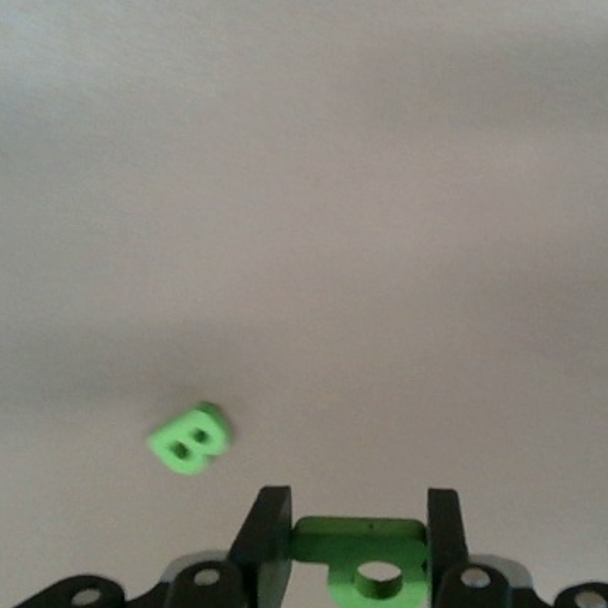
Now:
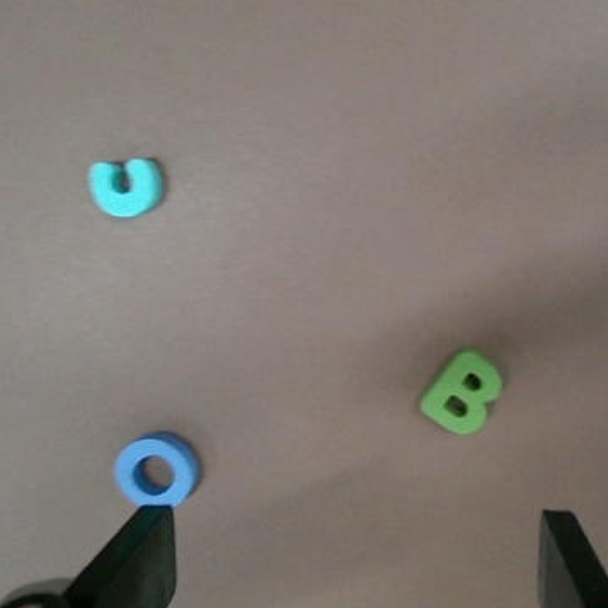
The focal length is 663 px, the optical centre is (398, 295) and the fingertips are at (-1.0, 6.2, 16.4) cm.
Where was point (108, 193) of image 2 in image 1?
out of view
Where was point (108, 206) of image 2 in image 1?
out of view
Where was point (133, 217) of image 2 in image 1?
out of view
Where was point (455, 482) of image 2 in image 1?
[163, 507]
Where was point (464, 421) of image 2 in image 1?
[185, 463]
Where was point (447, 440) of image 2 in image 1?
[166, 474]
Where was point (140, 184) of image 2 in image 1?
out of view
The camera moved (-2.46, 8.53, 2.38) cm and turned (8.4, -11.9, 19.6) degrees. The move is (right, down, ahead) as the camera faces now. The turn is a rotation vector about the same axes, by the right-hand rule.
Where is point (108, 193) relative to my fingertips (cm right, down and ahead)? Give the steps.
In image 1: out of view, so can't triangulate
Estimated depth ≈ 25.1 cm
Right of the camera = (x − centre x) × depth ÷ focal length = (108 − 398) × 25.1 ÷ 663 = -11.0 cm
Down from the camera = (y − centre y) × depth ÷ focal length = (193 − 295) × 25.1 ÷ 663 = -3.9 cm
From the fingertips = (right, down, depth) − fingertips = (-11.0, -3.9, 25.1) − (-1.0, 6.2, 16.4) = (-10.0, -10.1, 8.7) cm
Is that point where the fingertips would close? no
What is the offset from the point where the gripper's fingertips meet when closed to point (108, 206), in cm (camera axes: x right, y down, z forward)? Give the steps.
In image 1: out of view, so can't triangulate
Estimated depth ≈ 25.2 cm
Right of the camera = (x − centre x) × depth ÷ focal length = (108 − 398) × 25.2 ÷ 663 = -11.0 cm
Down from the camera = (y − centre y) × depth ÷ focal length = (206 − 295) × 25.2 ÷ 663 = -3.4 cm
From the fingertips = (right, down, depth) − fingertips = (-11.0, -3.4, 25.2) − (-1.0, 6.2, 16.4) = (-10.0, -9.6, 8.8) cm
Is that point where the fingertips would close? no
